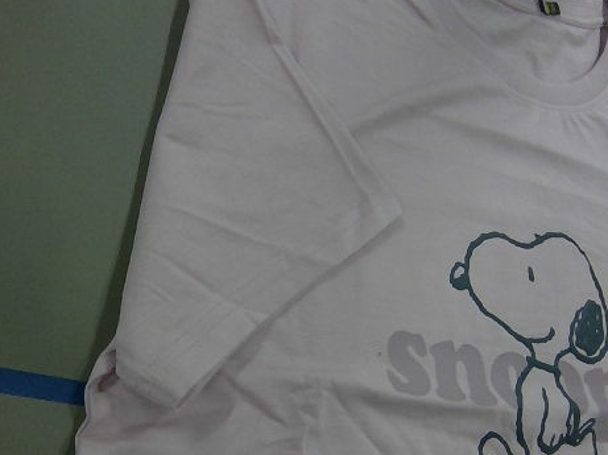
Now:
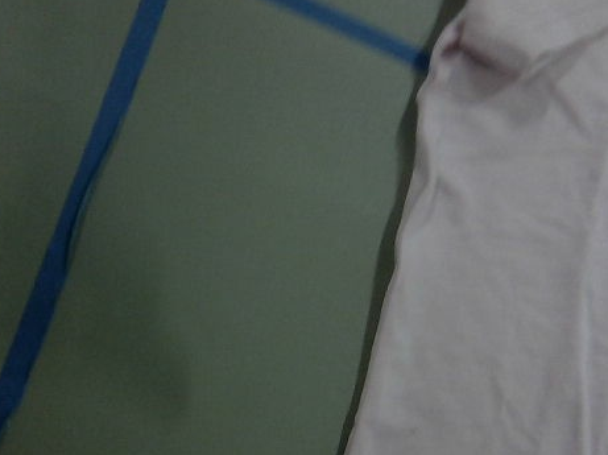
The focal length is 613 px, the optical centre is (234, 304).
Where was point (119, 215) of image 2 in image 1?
out of view
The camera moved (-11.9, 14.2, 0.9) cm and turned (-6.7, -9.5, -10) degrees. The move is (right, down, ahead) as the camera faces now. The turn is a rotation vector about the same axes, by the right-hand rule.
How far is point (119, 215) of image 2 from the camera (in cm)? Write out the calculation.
Same point in image 1: out of view, so can't triangulate
Depth by eye: about 22.9 cm
